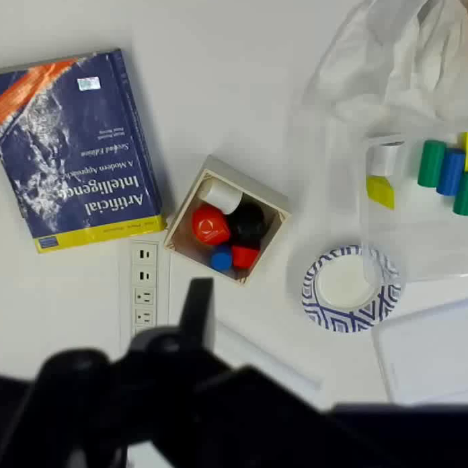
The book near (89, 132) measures 190 mm across.
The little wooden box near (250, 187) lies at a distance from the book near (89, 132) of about 224 mm.
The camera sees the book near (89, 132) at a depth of 639 mm.
